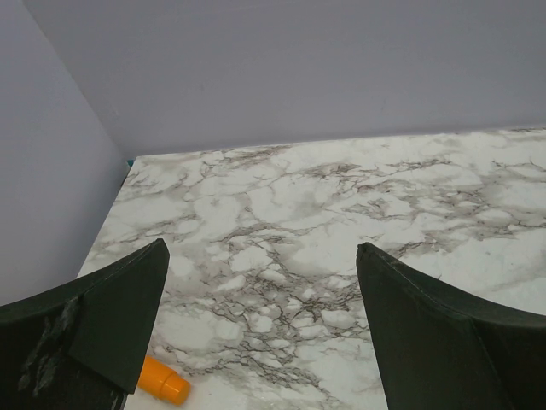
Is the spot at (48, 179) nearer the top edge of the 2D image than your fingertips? yep
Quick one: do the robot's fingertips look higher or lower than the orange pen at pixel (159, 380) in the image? higher
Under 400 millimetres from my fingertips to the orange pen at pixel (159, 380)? yep
